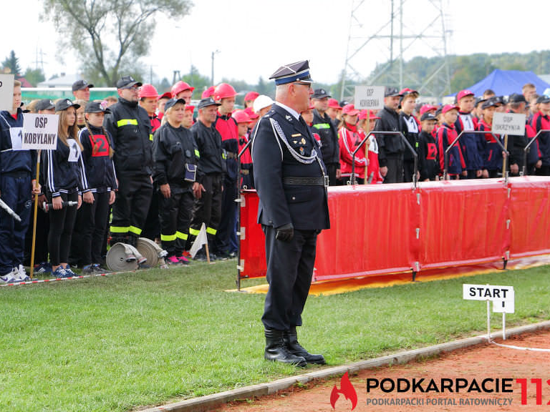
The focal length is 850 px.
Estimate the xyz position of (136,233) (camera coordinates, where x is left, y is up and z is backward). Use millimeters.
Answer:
(2096, -417, -12776)

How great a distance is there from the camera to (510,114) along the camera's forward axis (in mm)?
15996

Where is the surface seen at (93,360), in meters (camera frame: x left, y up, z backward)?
(1.48, -1.26, -6.88)

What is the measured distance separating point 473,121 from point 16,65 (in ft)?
211

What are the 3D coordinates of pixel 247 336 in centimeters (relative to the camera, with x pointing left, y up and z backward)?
(26, -122, -789)

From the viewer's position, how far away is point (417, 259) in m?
11.8

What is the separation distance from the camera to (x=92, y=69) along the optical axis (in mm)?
55501

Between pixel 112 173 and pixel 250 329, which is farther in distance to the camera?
pixel 112 173

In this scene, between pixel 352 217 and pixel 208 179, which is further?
pixel 208 179

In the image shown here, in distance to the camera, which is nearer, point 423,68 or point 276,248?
point 276,248

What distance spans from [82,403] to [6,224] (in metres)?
6.05

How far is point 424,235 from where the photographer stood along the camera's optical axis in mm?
11857

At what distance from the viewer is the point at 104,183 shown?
12205 millimetres

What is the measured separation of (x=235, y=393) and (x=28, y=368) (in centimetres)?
172

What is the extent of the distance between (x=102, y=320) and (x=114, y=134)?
4760 mm

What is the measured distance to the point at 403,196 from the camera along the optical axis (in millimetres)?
11614

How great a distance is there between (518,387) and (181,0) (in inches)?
2154

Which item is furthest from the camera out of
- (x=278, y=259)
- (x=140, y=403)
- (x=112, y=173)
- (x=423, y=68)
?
(x=423, y=68)

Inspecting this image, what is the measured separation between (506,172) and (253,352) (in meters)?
7.27

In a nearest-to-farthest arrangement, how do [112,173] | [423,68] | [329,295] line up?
[329,295] → [112,173] → [423,68]

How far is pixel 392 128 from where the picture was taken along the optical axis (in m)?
15.2

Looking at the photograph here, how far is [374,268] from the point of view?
446 inches

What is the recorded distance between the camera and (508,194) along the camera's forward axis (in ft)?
43.3
